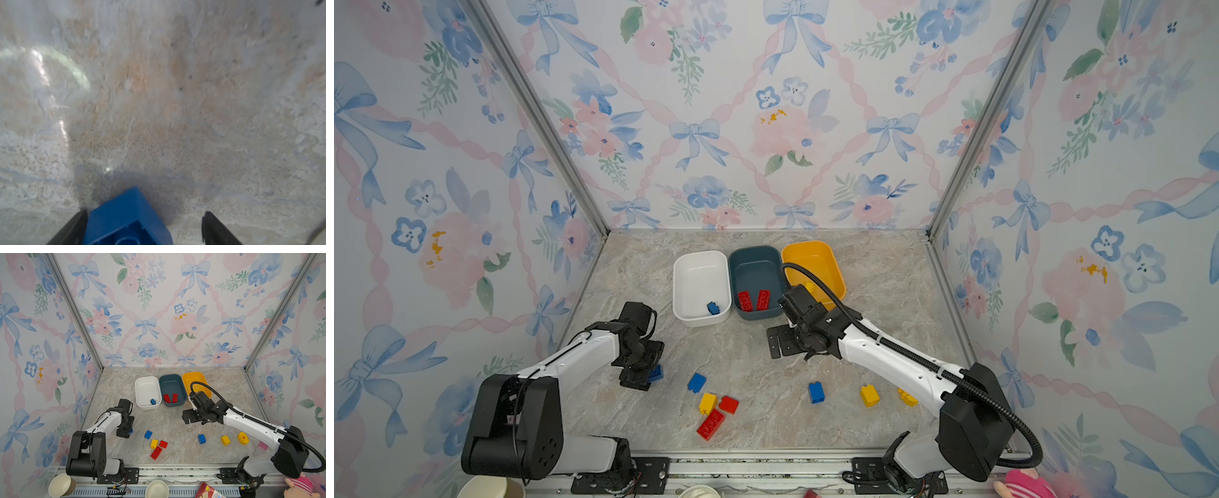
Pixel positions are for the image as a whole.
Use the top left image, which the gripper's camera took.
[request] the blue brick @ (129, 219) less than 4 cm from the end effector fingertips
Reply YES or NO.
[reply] YES
